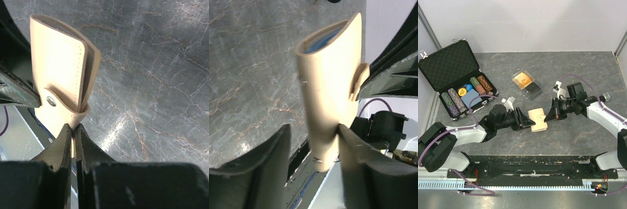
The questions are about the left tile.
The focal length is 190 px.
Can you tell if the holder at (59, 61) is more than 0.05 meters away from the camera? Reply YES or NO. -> YES
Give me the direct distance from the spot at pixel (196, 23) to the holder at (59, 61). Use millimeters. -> The distance is about 127 millimeters.
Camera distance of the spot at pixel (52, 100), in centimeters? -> Depth: 14.5 centimeters.
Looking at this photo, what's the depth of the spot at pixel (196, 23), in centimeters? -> Depth: 17.5 centimeters.
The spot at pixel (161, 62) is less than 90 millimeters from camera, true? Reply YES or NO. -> NO
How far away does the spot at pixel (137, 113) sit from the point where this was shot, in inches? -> Its depth is about 9.5 inches.
